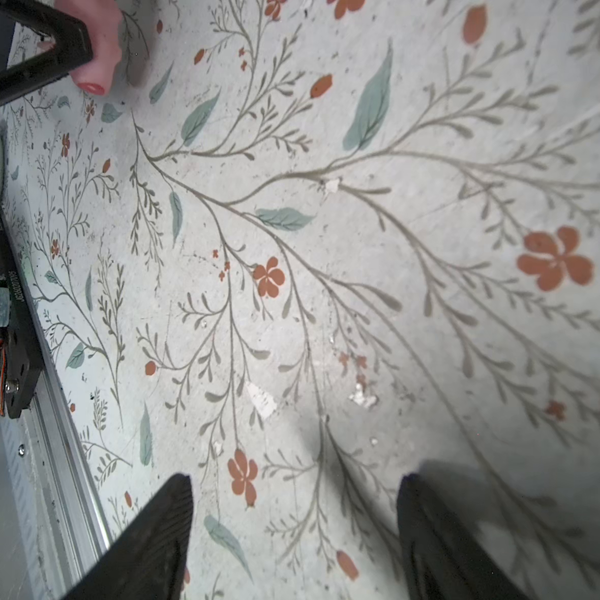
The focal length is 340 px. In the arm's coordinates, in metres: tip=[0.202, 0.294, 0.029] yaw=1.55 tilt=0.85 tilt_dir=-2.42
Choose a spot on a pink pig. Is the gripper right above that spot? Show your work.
Pink pig: pixel (94, 85)
Where the gripper would land: (331, 469)
Offset right in the picture ≈ -0.126 m
Offset up in the picture ≈ 0.166 m
Picture right, in the arm's axes = (cos(yaw), sin(yaw)) = (cos(1.55), sin(1.55)) = (0.021, 1.000)
Picture up, in the arm's axes = (-sin(yaw), cos(yaw)) = (-1.000, 0.021)
Move = offset right × picture right + offset up × picture up = -0.126 × (0.021, 1.000) + 0.166 × (-1.000, 0.021) = (-0.169, -0.123) m
Target = tip + move = (0.202, 0.294) + (-0.169, -0.123) = (0.033, 0.171) m
Distance to move = √((-0.169)² + (-0.123)²) = 0.209 m
Lined up (within 0.02 m)? 0.209 ≥ 0.02, so no
